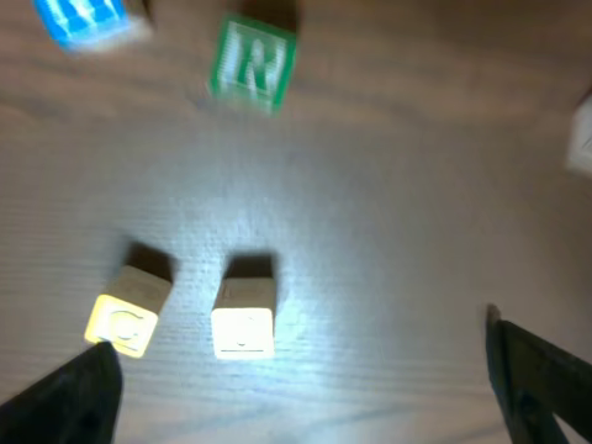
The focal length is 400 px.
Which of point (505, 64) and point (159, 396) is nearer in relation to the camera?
point (505, 64)

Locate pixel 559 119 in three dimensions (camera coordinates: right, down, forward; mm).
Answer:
(129, -50, 195)

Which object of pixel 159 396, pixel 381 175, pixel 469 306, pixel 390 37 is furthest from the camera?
pixel 159 396

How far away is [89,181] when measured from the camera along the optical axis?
0.204 m

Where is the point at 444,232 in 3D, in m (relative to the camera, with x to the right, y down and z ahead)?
(0.080, 0.006, 0.216)

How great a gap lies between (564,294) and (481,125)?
115 mm

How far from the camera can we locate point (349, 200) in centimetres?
20.9

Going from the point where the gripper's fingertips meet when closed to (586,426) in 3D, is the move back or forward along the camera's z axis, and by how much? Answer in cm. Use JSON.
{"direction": "back", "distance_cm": 2.8}

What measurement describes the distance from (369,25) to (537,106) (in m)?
0.091

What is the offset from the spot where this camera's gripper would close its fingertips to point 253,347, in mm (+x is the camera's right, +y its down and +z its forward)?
(-21, 29, 109)

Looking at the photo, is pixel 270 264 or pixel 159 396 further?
pixel 159 396

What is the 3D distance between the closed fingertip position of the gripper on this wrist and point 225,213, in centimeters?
12.7

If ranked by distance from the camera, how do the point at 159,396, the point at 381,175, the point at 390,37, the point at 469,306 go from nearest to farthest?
the point at 390,37
the point at 381,175
the point at 469,306
the point at 159,396

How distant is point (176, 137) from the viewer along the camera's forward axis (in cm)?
19.6

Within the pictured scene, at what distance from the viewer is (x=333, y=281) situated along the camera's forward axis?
0.226m

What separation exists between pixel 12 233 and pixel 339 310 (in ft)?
0.607

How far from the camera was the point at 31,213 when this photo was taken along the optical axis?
209mm

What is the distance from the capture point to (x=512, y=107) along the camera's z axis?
0.634ft

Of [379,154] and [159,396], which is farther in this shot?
[159,396]

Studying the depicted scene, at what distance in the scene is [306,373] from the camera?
249 millimetres

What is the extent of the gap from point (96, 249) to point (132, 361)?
0.076 meters

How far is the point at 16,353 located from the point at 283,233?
0.182m

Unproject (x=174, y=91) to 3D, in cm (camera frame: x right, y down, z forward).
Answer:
(-5.8, -6.2, 18.9)

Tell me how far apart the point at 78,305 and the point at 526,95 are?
26.3 cm

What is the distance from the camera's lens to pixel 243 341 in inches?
7.98

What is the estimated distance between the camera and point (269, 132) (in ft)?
0.643

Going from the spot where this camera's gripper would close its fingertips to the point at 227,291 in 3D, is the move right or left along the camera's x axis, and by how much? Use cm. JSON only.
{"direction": "left", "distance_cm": 3.5}
